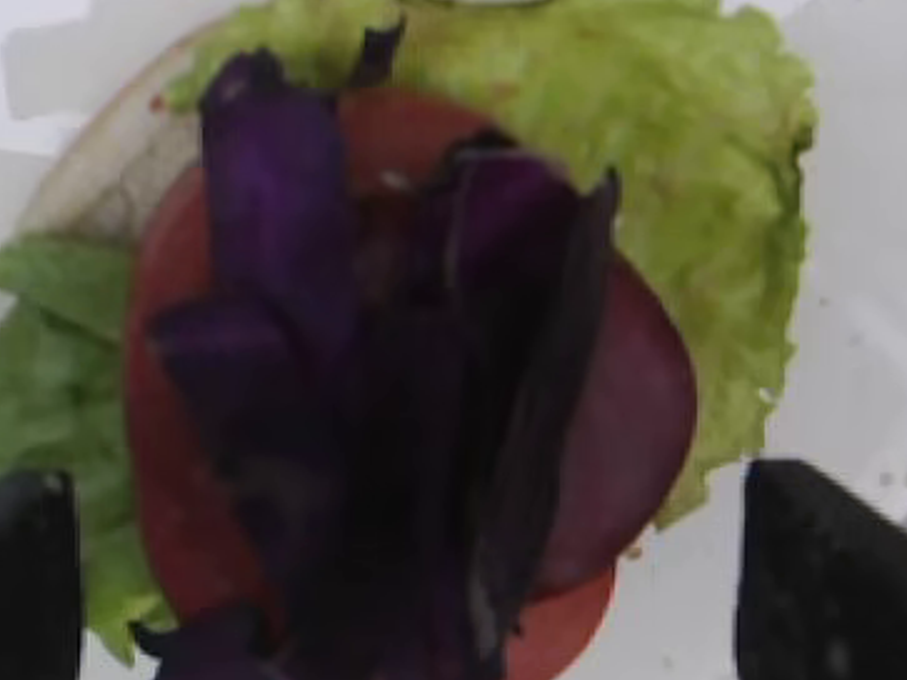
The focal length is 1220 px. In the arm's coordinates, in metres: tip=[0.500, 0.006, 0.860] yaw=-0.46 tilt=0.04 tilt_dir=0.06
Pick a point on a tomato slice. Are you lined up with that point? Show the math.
Tomato slice: at (590, 451)
Spot straight below the gripper: (405, 485)
Gap right in the picture ≈ 0.025 m
Gap up in the picture ≈ -0.007 m (as if seen from straight overhead; perspective puts the point's pixel above the landing spot)
Picture right, in the arm's axes = (cos(yaw), sin(yaw)) = (cos(-0.46), sin(-0.46)) = (0.896, -0.444)
Picture up, in the arm's axes = (-sin(yaw), cos(yaw)) = (0.444, 0.896)
Move = gap right × picture right + gap up × picture up = 0.025 × (0.896, -0.444) + (-0.007) × (0.444, 0.896) = (0.019, -0.017) m
New position = tip + move = (0.500, 0.006) + (0.019, -0.017) = (0.519, -0.011) m
Length of the move = √(0.019² + (-0.017)²) = 0.025 m
Lined up (within 0.02 m)? 0.025 ≥ 0.02, so no
